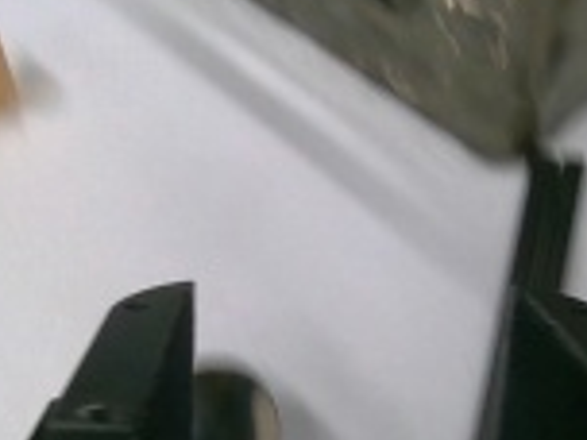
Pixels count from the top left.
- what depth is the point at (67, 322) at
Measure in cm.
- 19.5 centimeters.
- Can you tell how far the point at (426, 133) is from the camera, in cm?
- 21.9 centimeters.
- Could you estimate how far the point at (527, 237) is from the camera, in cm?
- 19.6 centimeters.
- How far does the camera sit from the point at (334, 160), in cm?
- 21.6 centimeters.
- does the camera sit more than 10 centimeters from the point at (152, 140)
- Yes.
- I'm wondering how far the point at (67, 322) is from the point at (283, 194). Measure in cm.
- 6.1 centimeters.
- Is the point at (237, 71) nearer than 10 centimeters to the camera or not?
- No.
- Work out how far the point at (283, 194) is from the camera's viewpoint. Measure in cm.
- 21.1 centimeters.
